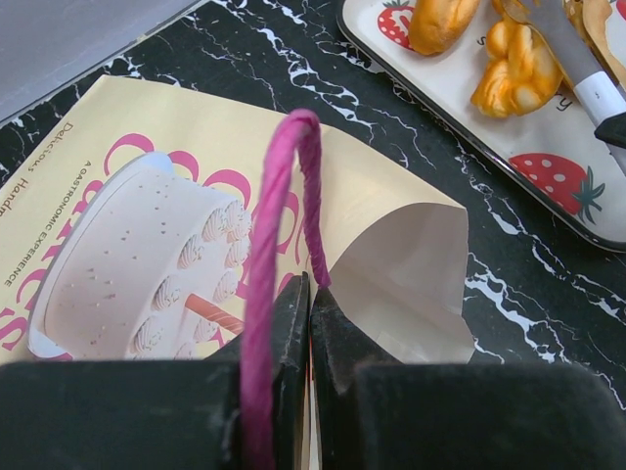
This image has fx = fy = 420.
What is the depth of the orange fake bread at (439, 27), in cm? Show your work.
True size ≈ 5.2 cm
Edge pixels: (409, 27), (466, 27)
Size in pixels = 466 − 409 = 57 px
Distance from the camera = focal length × true size / size in pixels = 420 × 5.2 / 57 = 38.3 cm
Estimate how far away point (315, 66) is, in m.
0.407
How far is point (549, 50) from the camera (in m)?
0.326
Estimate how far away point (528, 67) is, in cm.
33.7
